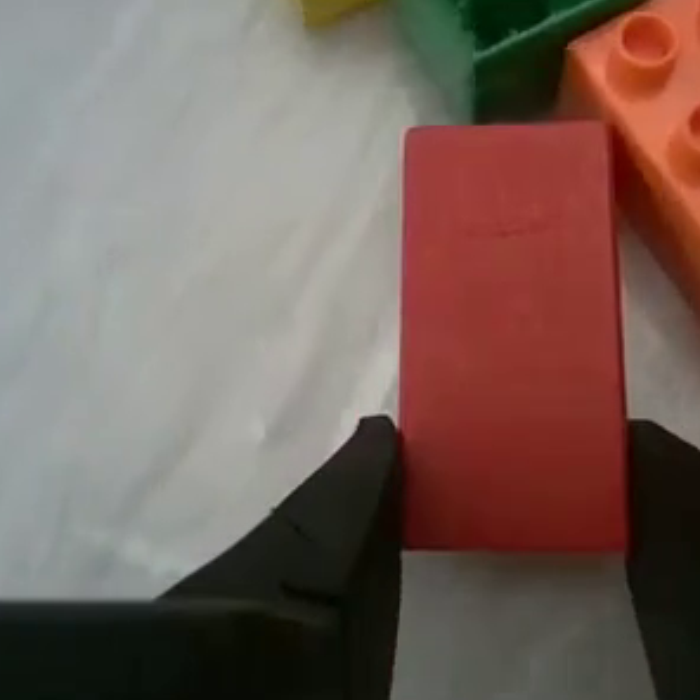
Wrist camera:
- Is the long red block near (514,303) narrow enough to fit between gripper fingers that open to 3 inches?
(a) No
(b) Yes
- b
- Horizontally speaking, does the long red block near (514,303) need to move left or right to be in the middle of the image?
(a) right
(b) left
- b
